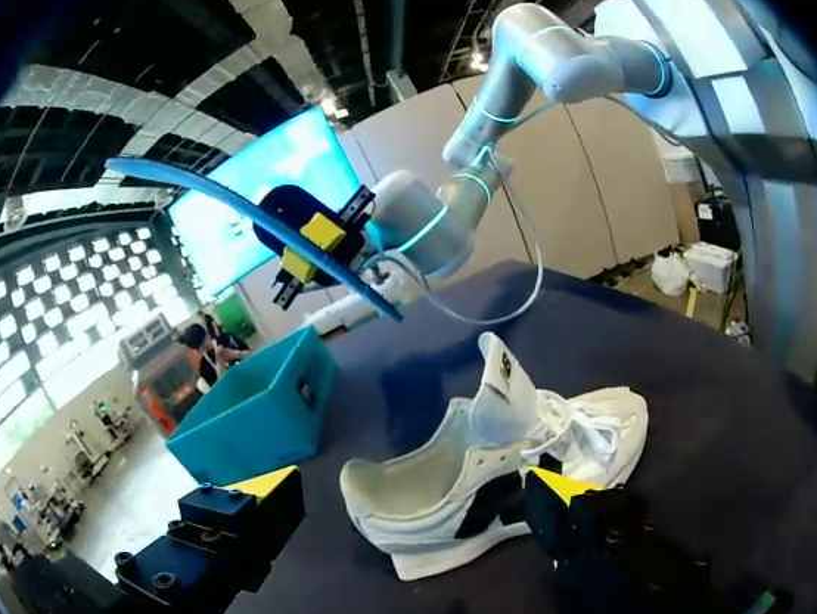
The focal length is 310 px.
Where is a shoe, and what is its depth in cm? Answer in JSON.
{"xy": [409, 498], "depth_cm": 25.0}
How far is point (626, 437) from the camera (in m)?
0.209
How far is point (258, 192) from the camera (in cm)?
130.6
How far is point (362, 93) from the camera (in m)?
4.632
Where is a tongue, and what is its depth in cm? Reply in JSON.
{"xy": [503, 406], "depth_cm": 19.2}
